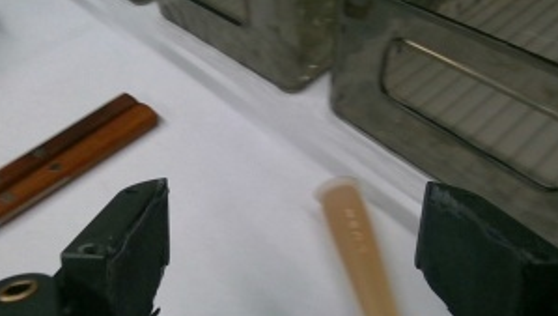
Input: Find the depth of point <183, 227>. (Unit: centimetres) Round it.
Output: About 19 cm from the camera.
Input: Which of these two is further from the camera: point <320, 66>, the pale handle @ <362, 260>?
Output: The farther one is point <320, 66>.
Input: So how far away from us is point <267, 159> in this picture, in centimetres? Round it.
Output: Somewhere near 21 cm.
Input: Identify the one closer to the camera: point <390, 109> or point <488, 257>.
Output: Point <488, 257>, I think.
